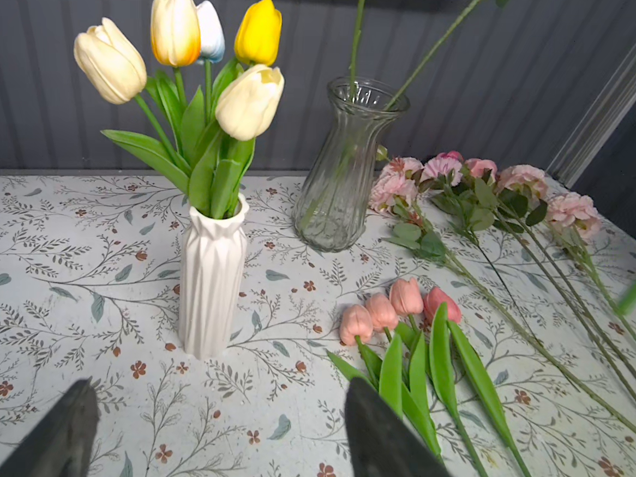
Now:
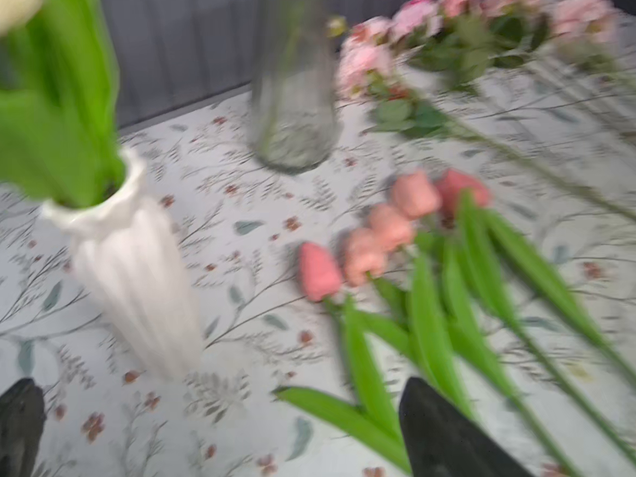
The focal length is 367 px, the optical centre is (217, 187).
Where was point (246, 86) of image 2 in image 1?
[297, 172]
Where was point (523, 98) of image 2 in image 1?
[511, 258]
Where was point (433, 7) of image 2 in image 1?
[458, 165]
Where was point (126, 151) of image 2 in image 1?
[240, 195]
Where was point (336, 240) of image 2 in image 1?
[339, 309]
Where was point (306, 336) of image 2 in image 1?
[300, 365]
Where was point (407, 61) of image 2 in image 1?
[428, 198]
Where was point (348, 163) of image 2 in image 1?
[362, 258]
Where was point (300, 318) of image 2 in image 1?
[299, 352]
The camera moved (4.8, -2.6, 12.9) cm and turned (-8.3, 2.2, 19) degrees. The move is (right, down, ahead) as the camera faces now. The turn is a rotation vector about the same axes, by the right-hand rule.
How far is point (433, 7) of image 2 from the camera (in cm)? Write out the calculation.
Same point in image 1: (458, 165)
Lens distortion: small, but non-square pixels can throw off triangulation
Depth ≈ 51.5 cm
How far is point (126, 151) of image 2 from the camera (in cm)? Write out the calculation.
Same point in image 1: (240, 195)
Lens distortion: small
Corrected for the turn = (240, 195) rotated by (8.3, -2.2, -19) degrees = (219, 137)
Shift in x = 219 - 126 = 93 px
Pixels from centre = 219 - 217 = 2 px
Depth = (focal length × move right - pixels from centre × move ahead) / shift = (367 × 4.8 - 2 × 12.9) / 93 = (1761.6 - 25.8) / 93 = 1735.8 / 93 = 18.7 cm
